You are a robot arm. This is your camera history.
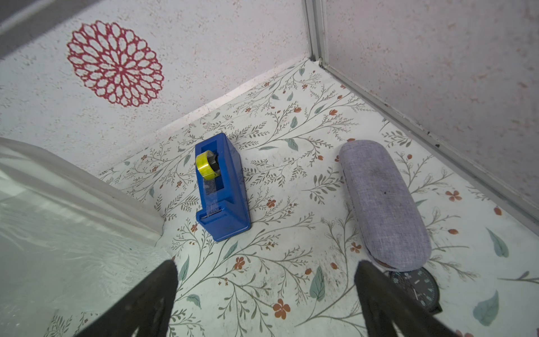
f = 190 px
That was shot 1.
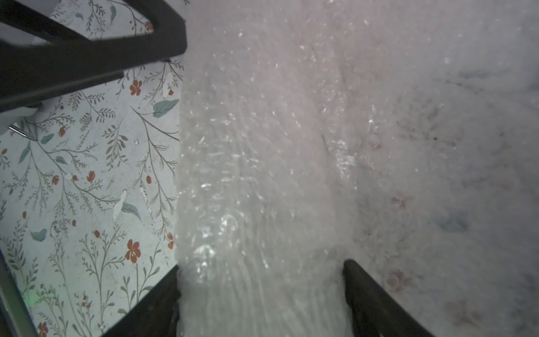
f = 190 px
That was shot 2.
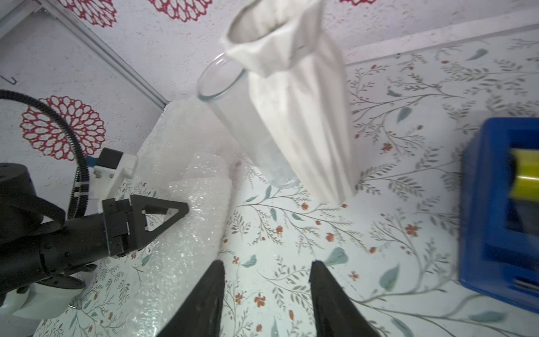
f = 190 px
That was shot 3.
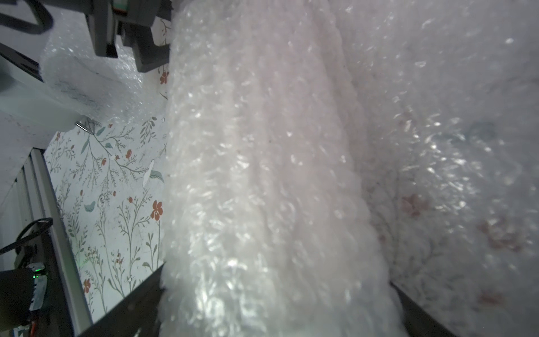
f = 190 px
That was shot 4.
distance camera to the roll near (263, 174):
6 cm
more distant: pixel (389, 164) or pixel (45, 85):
pixel (45, 85)
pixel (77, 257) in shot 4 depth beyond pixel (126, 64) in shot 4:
5 cm
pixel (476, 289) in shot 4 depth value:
9 cm
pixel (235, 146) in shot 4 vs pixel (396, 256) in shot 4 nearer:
pixel (235, 146) in shot 4
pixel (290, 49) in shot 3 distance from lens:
10 cm
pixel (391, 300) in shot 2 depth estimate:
7 cm
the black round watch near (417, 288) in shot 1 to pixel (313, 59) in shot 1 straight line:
53 cm
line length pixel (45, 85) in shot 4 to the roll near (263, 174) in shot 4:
33 cm
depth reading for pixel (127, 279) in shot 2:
18 cm
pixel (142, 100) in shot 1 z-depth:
48 cm
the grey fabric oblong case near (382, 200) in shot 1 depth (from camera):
20 cm
